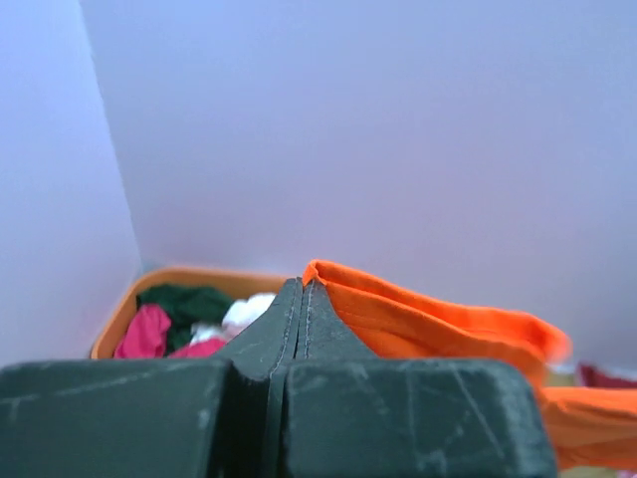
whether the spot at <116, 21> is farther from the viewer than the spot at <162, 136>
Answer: No.
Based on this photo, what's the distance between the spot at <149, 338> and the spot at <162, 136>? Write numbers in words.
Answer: Thirty-five centimetres.
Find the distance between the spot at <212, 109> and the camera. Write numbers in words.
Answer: Sixty-one centimetres.
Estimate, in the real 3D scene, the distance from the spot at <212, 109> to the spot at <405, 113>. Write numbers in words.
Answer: Thirty centimetres.
